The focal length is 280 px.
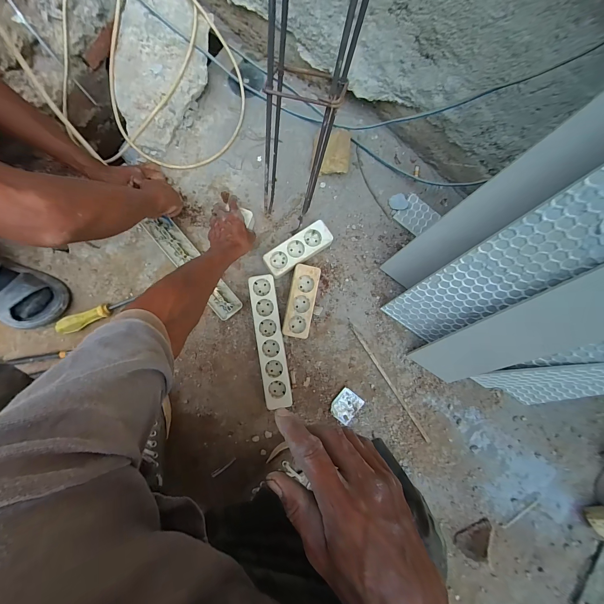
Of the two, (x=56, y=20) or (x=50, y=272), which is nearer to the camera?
(x=50, y=272)

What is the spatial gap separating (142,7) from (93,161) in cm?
39.1

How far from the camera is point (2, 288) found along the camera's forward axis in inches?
21.00

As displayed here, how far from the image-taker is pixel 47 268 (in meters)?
0.595

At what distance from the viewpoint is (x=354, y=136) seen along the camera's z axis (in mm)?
668

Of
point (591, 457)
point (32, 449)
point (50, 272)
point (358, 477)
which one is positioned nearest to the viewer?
point (32, 449)

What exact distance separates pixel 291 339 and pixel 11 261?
24.44 inches

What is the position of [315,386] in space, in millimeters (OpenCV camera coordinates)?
(31, 193, 632)

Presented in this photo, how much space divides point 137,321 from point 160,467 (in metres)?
0.423

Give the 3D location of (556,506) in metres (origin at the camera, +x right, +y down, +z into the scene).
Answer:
(0.605, 0.486, 0.661)

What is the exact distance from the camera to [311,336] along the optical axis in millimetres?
631

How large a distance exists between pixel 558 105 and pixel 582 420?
0.689 m

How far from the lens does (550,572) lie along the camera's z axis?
0.654 meters

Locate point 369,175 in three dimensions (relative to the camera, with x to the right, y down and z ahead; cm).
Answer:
(16.1, -30.0, 65.8)

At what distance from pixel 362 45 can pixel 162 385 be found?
0.661 m

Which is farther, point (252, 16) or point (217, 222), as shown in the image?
point (252, 16)

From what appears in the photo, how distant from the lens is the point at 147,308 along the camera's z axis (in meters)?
0.298

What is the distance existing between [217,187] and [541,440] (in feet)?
3.194

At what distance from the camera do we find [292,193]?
64.5 cm

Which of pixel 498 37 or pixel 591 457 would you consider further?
pixel 591 457

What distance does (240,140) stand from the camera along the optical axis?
0.644 meters

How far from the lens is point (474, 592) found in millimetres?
636

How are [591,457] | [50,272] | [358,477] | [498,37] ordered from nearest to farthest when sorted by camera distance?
[358,477] < [498,37] < [50,272] < [591,457]
